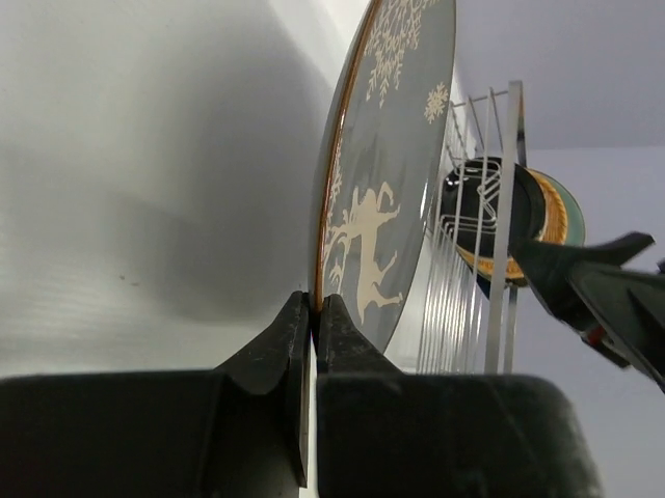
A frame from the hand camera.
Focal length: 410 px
I'm trying to figure out if pixel (203, 271) or pixel (120, 35) is closer to the camera. Which?
pixel (120, 35)
How far does pixel (475, 65) lie from the point of view of this shot?
70.3cm
Check whether pixel (113, 232) lies at a greater depth than pixel (615, 308).
nope
For this image, is the camera closer to pixel (193, 268) or not, when compared with pixel (649, 280)?
yep
